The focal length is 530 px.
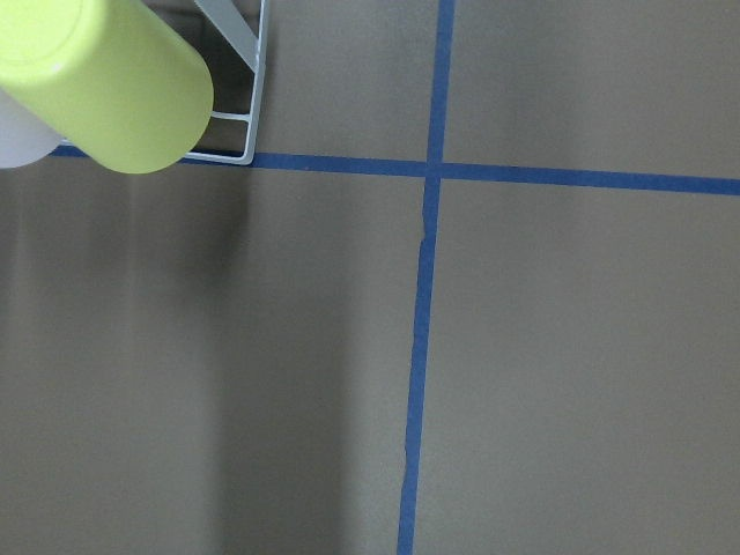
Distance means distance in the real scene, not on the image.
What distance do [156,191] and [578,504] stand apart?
33.7 centimetres

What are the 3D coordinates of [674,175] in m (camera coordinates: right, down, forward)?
(0.186, -0.062, 0.327)

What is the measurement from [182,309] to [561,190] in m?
0.255

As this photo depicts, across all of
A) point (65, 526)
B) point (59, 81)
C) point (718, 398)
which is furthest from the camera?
point (65, 526)

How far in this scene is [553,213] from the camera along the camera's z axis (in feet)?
1.093

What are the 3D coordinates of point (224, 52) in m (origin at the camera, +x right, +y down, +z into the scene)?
(-0.095, -0.145, 0.346)

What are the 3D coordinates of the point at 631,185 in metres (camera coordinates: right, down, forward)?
(0.161, -0.056, 0.329)

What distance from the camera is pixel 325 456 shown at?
346 mm

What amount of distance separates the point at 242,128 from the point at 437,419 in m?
0.225

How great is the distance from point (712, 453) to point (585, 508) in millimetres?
85

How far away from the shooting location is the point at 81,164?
35.4cm

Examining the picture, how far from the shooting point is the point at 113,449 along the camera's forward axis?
356mm

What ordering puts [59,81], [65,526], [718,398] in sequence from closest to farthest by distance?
[59,81]
[718,398]
[65,526]

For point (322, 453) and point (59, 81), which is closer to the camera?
point (59, 81)

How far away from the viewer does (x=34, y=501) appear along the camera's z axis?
0.361 meters

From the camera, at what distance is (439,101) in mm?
337

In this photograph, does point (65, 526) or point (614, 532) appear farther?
point (65, 526)

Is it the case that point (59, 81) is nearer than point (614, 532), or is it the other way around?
point (59, 81)

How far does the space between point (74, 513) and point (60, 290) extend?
0.151m

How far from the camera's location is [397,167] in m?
0.340

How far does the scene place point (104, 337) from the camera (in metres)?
0.355

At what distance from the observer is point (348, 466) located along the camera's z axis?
34.5cm

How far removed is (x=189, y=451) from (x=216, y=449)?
1.9 cm
